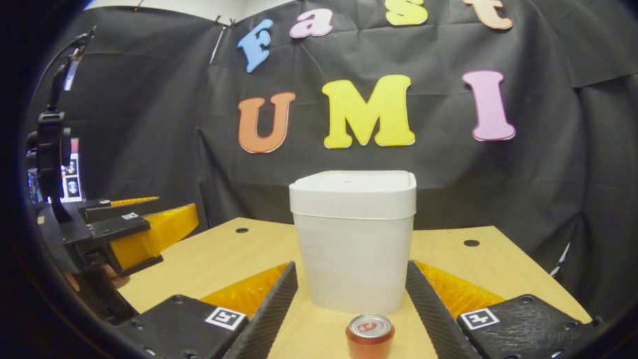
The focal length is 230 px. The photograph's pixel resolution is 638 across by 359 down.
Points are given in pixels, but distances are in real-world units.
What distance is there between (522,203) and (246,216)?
1253 mm

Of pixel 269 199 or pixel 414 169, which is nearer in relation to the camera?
pixel 414 169

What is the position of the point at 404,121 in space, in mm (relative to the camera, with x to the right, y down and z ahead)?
(304, -238, 738)

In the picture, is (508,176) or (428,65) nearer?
(508,176)

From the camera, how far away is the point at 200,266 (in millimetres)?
561

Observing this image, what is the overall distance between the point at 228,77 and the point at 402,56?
895 millimetres

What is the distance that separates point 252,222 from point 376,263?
792 millimetres

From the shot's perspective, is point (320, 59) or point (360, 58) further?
point (320, 59)

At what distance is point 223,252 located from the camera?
67.1 centimetres

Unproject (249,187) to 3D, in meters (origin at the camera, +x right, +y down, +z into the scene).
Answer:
(-0.341, 0.045, 1.045)

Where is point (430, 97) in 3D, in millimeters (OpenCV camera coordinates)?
(395, -337, 685)

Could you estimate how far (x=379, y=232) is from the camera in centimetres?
30.9

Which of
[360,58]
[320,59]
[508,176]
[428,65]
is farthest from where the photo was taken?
[320,59]

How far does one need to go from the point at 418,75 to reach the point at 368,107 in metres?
0.243

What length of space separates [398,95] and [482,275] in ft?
2.379

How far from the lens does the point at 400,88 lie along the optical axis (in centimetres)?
72.5

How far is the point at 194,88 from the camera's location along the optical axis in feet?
3.233

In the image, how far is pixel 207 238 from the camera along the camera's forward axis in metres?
0.787

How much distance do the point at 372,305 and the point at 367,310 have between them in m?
0.023

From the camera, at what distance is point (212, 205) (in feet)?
3.719

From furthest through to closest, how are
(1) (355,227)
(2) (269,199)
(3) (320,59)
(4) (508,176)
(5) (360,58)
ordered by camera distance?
(2) (269,199)
(3) (320,59)
(5) (360,58)
(4) (508,176)
(1) (355,227)

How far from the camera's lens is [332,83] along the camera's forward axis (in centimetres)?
83.5

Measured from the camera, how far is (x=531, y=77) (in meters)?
0.452
